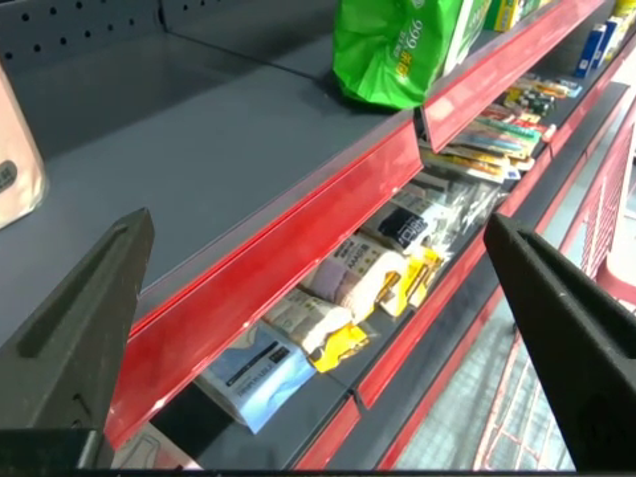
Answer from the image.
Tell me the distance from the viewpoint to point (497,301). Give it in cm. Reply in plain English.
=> Measured from the camera, point (497,301) is 127.8 centimeters away.
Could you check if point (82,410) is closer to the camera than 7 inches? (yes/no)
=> yes
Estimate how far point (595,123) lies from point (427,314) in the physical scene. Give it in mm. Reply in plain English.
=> The straight-line distance between point (427,314) and point (595,123) is 1502 millimeters.
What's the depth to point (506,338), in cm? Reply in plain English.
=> Relative to the camera, point (506,338) sits at a depth of 123.4 centimeters.
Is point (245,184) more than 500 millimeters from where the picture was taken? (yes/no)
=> no
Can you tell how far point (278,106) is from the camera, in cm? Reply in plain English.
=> Point (278,106) has a depth from the camera of 32.9 centimeters.
